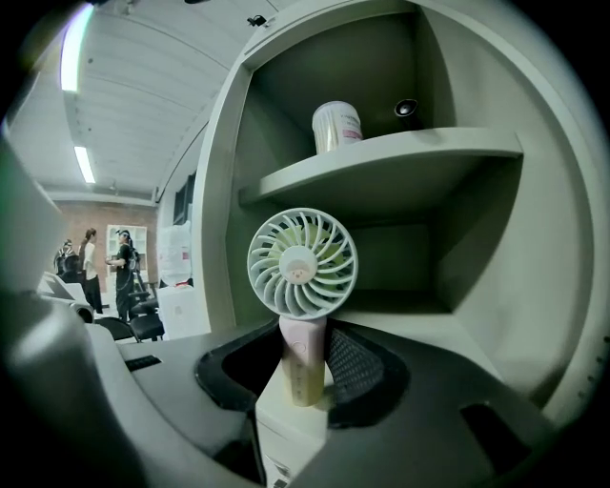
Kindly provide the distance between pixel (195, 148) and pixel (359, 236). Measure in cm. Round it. 267 centimeters
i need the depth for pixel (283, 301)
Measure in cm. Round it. 8 centimeters
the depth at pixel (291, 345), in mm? 84 millimeters
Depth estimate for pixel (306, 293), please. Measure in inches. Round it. 3 inches
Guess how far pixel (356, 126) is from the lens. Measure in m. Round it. 0.12 meters
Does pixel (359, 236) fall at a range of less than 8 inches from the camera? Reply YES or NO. NO
